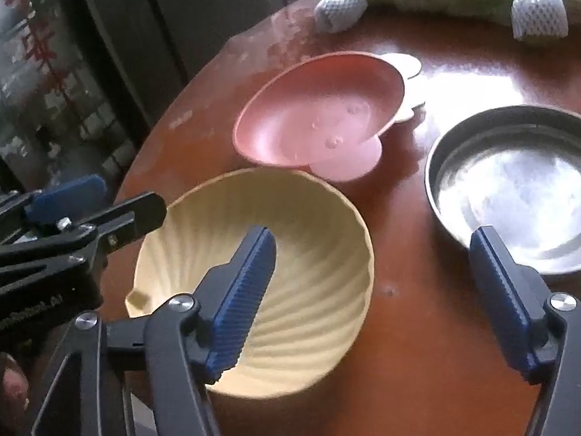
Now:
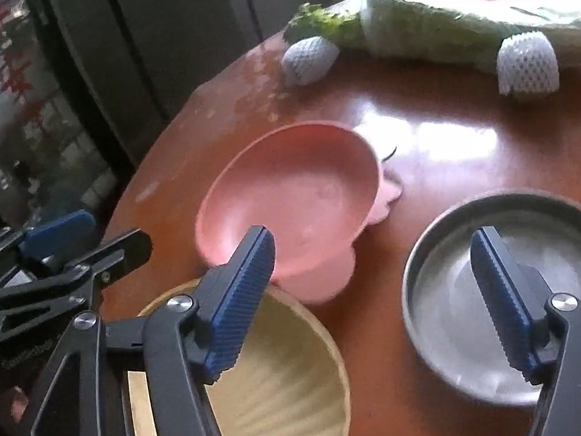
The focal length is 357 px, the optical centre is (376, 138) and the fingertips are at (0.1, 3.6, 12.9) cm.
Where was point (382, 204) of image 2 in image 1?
[408, 108]
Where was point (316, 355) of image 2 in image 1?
[343, 230]
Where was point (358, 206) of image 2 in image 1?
[384, 114]
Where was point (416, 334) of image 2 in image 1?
[439, 214]
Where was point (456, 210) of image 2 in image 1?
[473, 117]
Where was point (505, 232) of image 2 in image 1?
[518, 145]
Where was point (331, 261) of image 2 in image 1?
[359, 151]
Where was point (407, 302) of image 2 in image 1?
[430, 188]
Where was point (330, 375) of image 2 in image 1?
[357, 245]
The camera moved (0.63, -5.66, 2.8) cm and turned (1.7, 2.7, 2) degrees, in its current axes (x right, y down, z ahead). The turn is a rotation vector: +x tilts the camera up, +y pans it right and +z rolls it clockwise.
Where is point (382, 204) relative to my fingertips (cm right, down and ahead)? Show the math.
Same point in image 1: (408, 108)
Lens distortion: small
Without the rotation = (408, 108) rotated by (-1.7, -2.7, -2) degrees = (390, 118)
Disparity in y = 118 - 204 = -86 px
Pixels from centre = 118 - 138 = -20 px
Depth = (focal length · move down - pixels from centre · move ahead) / disparity = (357 · (-5.66) - (-20) · 2.8) / (-86) = (-2020.62 - (-56)) / (-86) = -1964.62 / (-86) = 22.8 cm
Right of the camera = (x - centre x) · depth / focal length = (382 - 376) · 22.8 / 357 = 0.4 cm
Down from the camera = (y - centre y) · depth / focal length = (204 - 138) · 22.8 / 357 = 4.2 cm
From the fingertips = (right, down, depth) - fingertips = (0.4, 4.2, 22.8) - (0.1, 3.6, 12.9) = (0.3, 0.6, 9.9) cm
Would closing now pinch that exact spot? no
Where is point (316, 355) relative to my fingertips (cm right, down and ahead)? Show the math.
Same point in image 1: (343, 230)
Lens distortion: too large to triangulate
Depth ≈ 15.9 cm
Right of the camera ≈ -3.1 cm
Down from the camera ≈ 11.3 cm
From the fingertips = (right, down, depth) - fingertips = (-3.1, 11.3, 15.9) - (0.1, 3.6, 12.9) = (-3.2, 7.7, 3.0) cm
Would closing now pinch that exact spot? no
